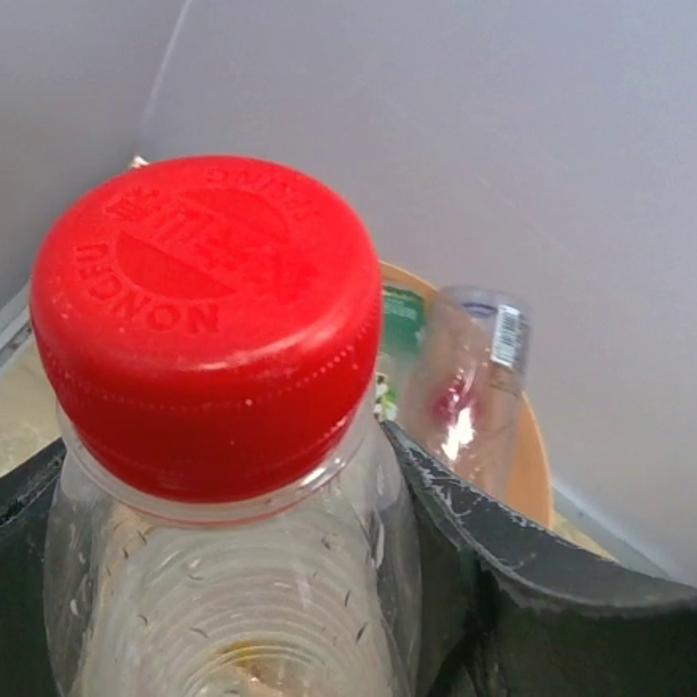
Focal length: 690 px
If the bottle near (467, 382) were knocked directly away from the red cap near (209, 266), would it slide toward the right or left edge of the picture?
right

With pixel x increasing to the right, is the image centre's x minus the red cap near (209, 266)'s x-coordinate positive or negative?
positive

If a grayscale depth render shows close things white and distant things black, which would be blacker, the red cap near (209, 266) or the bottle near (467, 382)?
the bottle

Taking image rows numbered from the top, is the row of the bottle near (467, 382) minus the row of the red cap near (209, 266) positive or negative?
positive

